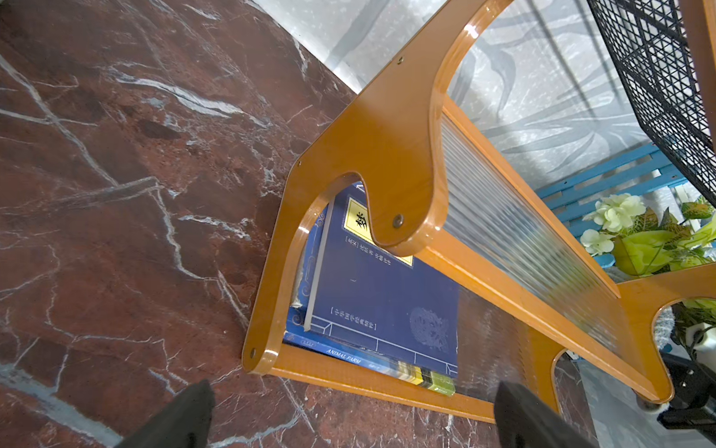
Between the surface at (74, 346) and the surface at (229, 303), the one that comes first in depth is the surface at (74, 346).
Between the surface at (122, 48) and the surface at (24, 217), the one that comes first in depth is the surface at (24, 217).
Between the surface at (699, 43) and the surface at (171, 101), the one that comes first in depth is the surface at (699, 43).
